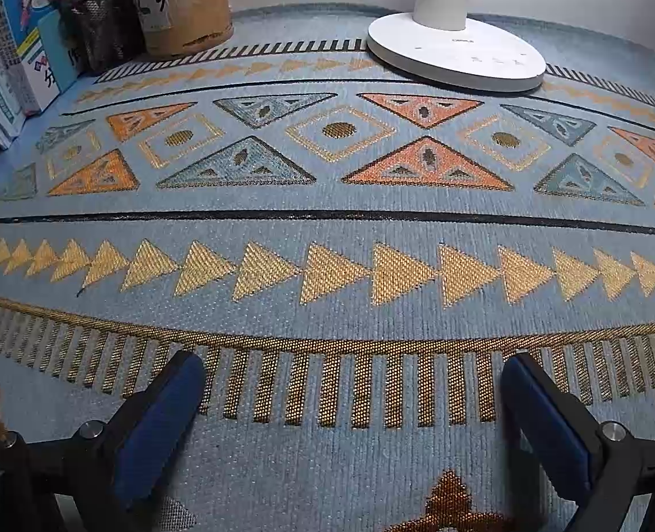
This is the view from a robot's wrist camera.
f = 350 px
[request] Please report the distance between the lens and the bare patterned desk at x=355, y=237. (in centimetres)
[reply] The depth is 14.5 centimetres.
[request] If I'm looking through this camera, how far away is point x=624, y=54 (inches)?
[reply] Approximately 10.3 inches.
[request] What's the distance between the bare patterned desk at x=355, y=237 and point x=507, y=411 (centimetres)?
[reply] It comes to 9.0 centimetres.
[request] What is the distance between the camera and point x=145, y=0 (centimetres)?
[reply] I'd estimate 22.4 centimetres.
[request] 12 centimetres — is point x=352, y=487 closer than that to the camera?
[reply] yep
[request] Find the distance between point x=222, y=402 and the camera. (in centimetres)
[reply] That's 10.9 centimetres.
